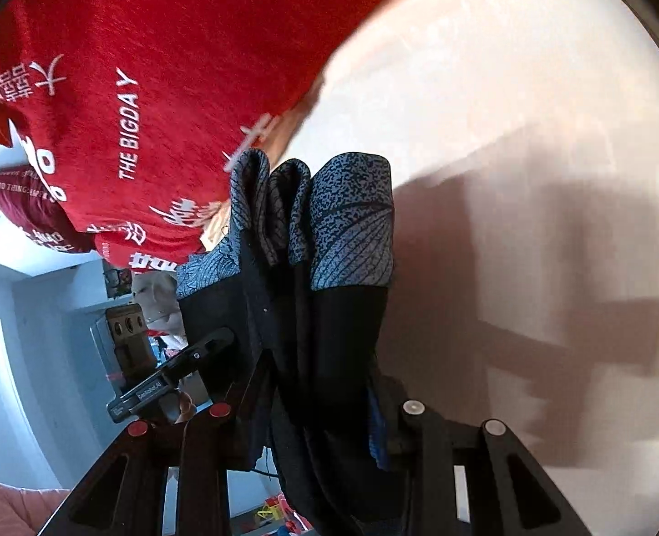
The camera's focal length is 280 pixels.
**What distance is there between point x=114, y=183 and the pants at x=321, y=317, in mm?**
Around 598 mm, point to point.

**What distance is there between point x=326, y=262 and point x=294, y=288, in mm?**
Around 18 mm, point to point.

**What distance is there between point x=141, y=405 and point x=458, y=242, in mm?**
Around 308 mm, point to point.

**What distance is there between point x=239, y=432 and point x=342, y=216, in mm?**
Around 80 mm, point to point.

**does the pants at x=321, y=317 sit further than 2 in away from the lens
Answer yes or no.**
Yes.

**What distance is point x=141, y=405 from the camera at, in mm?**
The camera is 203 mm from point x=141, y=405.

